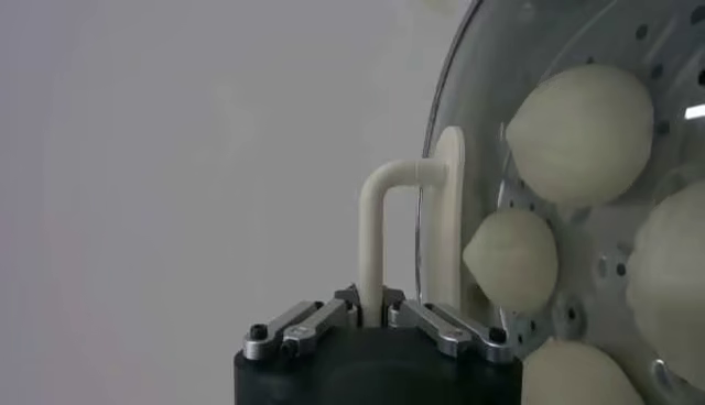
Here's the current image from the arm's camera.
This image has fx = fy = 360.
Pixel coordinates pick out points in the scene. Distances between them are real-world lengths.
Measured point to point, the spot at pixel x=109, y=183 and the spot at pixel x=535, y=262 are 53.1 centimetres apart.
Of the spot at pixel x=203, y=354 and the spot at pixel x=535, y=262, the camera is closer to the spot at pixel x=535, y=262.
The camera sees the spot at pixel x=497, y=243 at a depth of 23.5 centimetres.
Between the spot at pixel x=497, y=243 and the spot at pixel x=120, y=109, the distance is 52.1 centimetres.
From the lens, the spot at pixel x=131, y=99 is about 50.2 centimetres away.
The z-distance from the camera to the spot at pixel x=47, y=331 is 48.3 centimetres.
